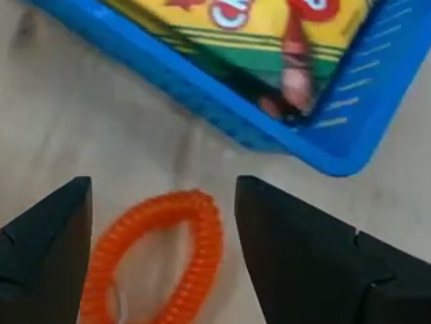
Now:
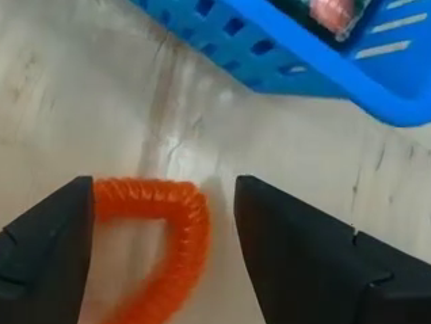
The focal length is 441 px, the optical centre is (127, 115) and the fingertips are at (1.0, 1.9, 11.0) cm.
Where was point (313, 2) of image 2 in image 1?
[285, 88]
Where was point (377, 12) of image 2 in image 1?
[332, 93]
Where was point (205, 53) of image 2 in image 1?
[212, 123]
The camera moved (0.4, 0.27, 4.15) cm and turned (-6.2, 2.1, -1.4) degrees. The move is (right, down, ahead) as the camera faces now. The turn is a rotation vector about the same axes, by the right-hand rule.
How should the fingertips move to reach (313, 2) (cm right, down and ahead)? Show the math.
Same point in image 1: (285, 88)
Lens distortion: small
Without the rotation = (285, 88) rotated by (6.2, -2.1, 1.4) degrees = (270, 44)
Shift in x = 270 - 313 = -43 px
Pixels from centre = 270 - 127 = 143 px
Depth = (focal length × move right - pixels from centre × move ahead) / shift = (441 × 0.4 - 143 × 4.15) / (-43) = (176.4 - 593.45) / (-43) = -417.05 / (-43) = 9.7 cm
Right of the camera = (x - centre x) × depth / focal length = (313 - 127) × 9.7 / 441 = 4.1 cm
Down from the camera = (y - centre y) × depth / focal length = (2 - 115) × 9.7 / 441 = -2.5 cm
From the fingertips = (right, down, depth) - fingertips = (4.1, -2.5, 9.7) - (1.0, 1.9, 11.0) = (3.1, -4.4, -1.3) cm
If I closed now, would that point be between the fingertips? no
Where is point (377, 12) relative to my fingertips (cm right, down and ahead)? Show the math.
Same point in image 1: (332, 93)
Lens distortion: small
Without the rotation = (332, 93) rotated by (6.2, -2.1, 1.4) degrees = (316, 50)
Shift in x = 316 - 377 = -61 px
Pixels from centre = 316 - 127 = 189 px
Depth = (focal length × move right - pixels from centre × move ahead) / shift = (441 × 0.4 - 189 × 4.15) / (-61) = (176.4 - 784.35) / (-61) = -607.95 / (-61) = 10.0 cm
Right of the camera = (x - centre x) × depth / focal length = (377 - 127) × 10.0 / 441 = 5.7 cm
Down from the camera = (y - centre y) × depth / focal length = (12 - 115) × 10.0 / 441 = -2.3 cm
From the fingertips = (right, down, depth) - fingertips = (5.7, -2.3, 10.0) - (1.0, 1.9, 11.0) = (4.7, -4.2, -1.0) cm
If I closed now, would that point be between the fingertips? no
